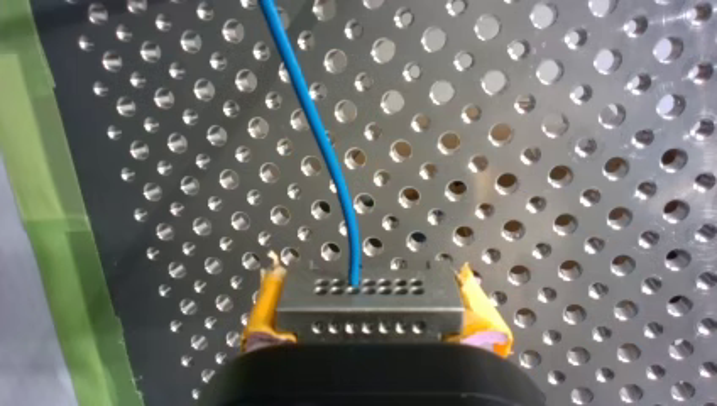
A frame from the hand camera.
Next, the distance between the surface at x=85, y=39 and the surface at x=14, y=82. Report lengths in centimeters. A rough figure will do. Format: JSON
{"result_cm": 5}
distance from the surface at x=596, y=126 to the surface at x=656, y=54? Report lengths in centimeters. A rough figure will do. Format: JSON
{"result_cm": 3}
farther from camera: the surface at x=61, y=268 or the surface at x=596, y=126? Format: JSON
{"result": "surface at x=61, y=268"}
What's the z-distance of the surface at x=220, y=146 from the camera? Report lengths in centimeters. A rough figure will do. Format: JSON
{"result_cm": 23}
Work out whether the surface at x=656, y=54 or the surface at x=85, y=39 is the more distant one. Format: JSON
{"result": "surface at x=85, y=39"}
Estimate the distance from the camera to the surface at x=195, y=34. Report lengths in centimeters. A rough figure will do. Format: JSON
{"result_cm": 22}
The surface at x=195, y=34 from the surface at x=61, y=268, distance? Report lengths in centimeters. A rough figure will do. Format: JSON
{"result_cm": 14}
